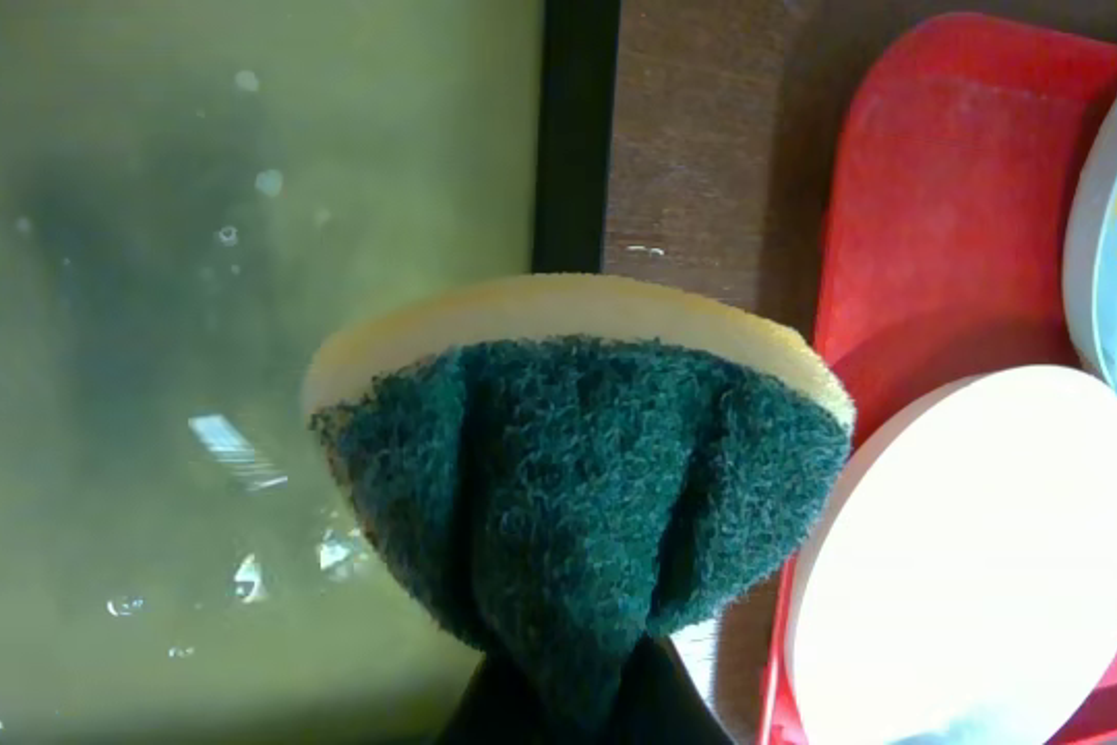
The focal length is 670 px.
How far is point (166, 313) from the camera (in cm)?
16.5
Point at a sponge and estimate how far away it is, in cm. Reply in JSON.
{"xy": [582, 431], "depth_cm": 6.5}
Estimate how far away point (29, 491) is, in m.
0.163
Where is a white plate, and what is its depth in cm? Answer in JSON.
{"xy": [973, 565], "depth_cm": 28.4}
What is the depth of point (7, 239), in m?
0.151
